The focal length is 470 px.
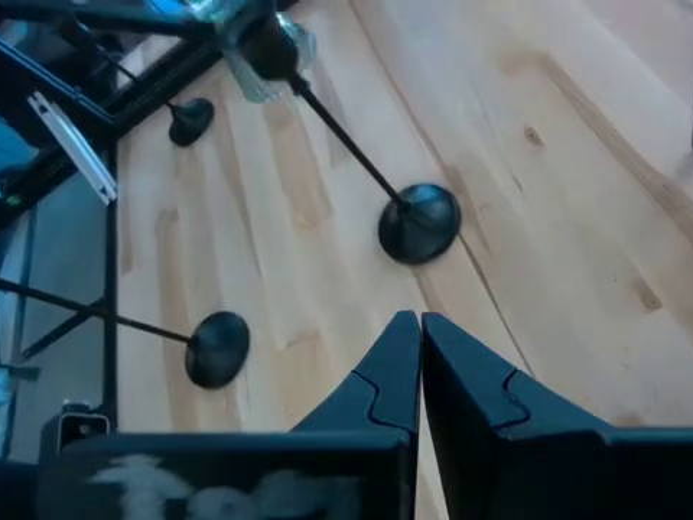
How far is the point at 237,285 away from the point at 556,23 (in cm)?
35.9

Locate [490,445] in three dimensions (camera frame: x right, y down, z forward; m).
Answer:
(0.019, 0.024, 0.059)

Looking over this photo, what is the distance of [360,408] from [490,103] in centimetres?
36.5

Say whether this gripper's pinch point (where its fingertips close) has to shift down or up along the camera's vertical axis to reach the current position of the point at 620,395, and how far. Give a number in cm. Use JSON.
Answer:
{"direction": "down", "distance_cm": 5.9}

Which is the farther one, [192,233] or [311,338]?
[192,233]

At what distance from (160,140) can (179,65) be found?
4.40 inches

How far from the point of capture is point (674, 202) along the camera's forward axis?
0.900 feet

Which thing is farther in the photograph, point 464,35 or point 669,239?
point 464,35

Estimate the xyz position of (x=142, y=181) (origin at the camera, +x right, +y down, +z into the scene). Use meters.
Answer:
(-0.255, -0.099, 0.608)

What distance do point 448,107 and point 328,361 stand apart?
0.235m

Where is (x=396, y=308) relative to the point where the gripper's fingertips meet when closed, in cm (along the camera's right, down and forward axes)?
(1.9, 1.8, 24.2)

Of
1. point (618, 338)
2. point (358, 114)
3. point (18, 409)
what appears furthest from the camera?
point (18, 409)

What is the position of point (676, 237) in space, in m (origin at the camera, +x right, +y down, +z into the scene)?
(0.200, -0.014, 0.267)

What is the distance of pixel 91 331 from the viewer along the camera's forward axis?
2.026m

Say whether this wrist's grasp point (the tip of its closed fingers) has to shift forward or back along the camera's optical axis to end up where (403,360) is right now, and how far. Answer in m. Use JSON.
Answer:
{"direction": "back", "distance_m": 0.029}

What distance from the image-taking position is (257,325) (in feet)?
1.361

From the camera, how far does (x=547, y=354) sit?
0.282m

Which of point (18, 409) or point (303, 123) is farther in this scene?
point (18, 409)

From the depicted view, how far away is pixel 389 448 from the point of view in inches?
1.35

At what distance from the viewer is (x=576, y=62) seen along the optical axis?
348 millimetres

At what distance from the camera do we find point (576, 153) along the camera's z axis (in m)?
0.320

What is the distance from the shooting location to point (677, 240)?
0.871 feet

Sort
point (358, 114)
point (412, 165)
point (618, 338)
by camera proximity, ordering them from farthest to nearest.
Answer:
1. point (358, 114)
2. point (412, 165)
3. point (618, 338)

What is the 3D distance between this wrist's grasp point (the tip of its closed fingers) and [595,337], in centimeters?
21.1

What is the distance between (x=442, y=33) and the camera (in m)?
0.436

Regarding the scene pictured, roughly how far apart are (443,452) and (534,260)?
0.252 m

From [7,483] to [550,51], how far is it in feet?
2.846
